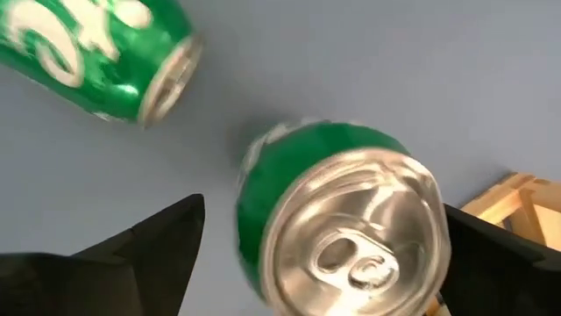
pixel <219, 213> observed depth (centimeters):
18.5
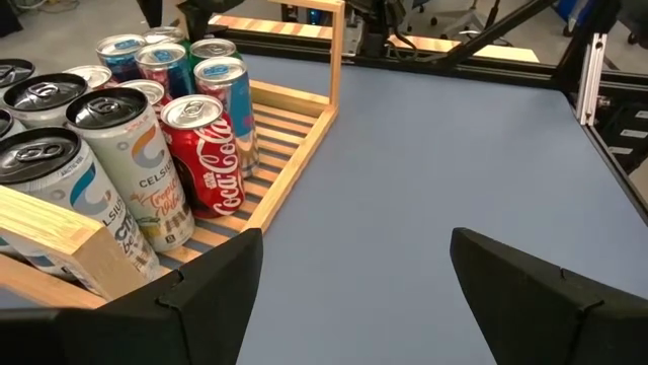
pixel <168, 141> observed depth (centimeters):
29.3
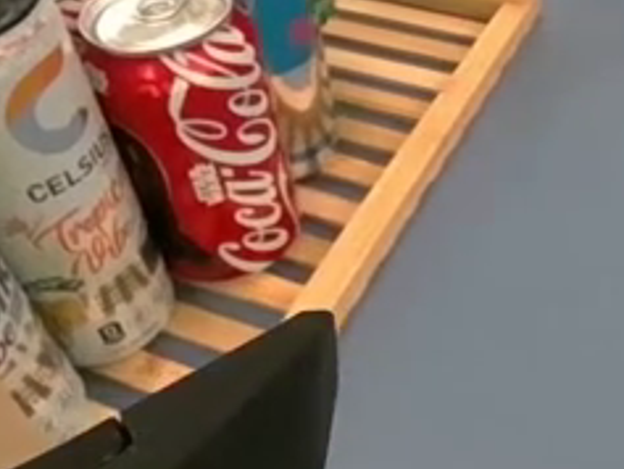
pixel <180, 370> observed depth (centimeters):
36.5
